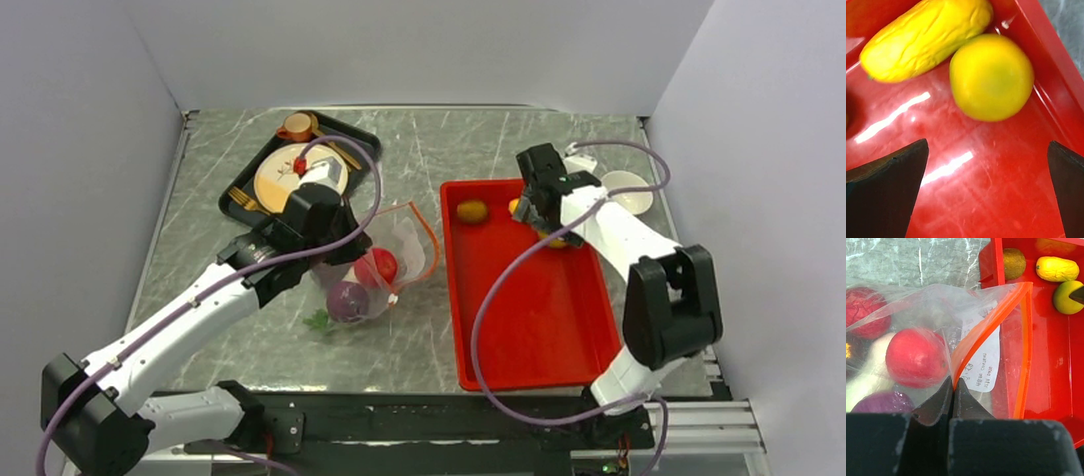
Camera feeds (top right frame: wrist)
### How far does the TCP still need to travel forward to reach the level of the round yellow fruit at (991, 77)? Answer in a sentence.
In the pointing direction, the distance still to close between the jaws and the round yellow fruit at (991, 77) is 4.8 centimetres.

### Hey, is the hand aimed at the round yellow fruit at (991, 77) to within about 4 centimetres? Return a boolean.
true

